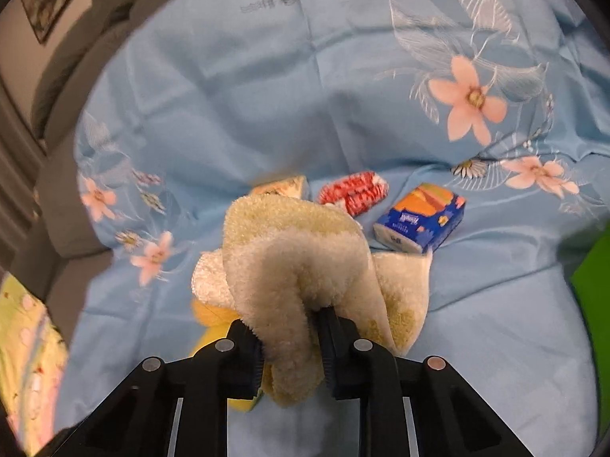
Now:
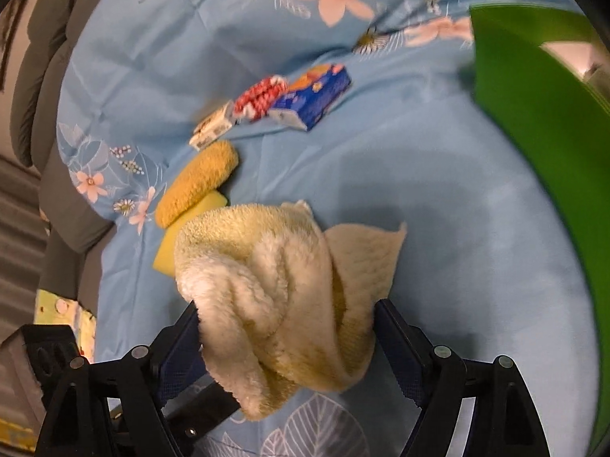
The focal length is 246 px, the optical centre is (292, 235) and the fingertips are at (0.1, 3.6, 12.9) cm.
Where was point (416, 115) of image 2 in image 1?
[524, 284]
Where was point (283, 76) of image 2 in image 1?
[383, 177]
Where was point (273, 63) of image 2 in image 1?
[374, 156]
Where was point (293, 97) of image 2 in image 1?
[415, 223]
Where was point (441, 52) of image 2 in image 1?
[548, 213]
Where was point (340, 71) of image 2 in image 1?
[461, 206]
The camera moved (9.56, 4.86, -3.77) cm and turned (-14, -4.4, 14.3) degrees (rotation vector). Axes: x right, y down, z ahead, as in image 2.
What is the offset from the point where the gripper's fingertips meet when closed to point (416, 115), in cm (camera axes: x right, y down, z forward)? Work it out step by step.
Same point in image 1: (524, 284)
Lens distortion: too large to triangulate
Depth by eye ≈ 14.1 cm
Right of the camera ≈ 8.7 cm
Down from the camera ≈ -8.4 cm
Offset = (right, down, depth) - fingertips = (8.7, -8.4, 14.1) - (0.1, 3.6, 12.9) = (8.6, -12.0, 1.2) cm
Between the fingers? no
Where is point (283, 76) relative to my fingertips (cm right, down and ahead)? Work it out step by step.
Same point in image 1: (383, 177)
Lens distortion: noticeable, but triangulation still works here
Corrected for the turn = (383, 177) rotated by (14, 4.4, -14.3) degrees = (388, 78)
Disparity in x = 388 - 283 = 105 px
Pixels from centre = 388 - 292 = 96 px
Depth = (focal length × move right - pixels from centre × move ahead) / disparity = (246 × 9.56 - 96 × (-3.77)) / 105 = (2351.76 - (-361.92)) / 105 = 2713.68 / 105 = 25.8 cm
Right of the camera ≈ -1.1 cm
Down from the camera ≈ -19.7 cm
Offset = (right, down, depth) - fingertips = (-1.1, -19.7, 25.8) - (0.1, 3.6, 12.9) = (-1.2, -23.3, 12.9) cm
Between the fingers? no
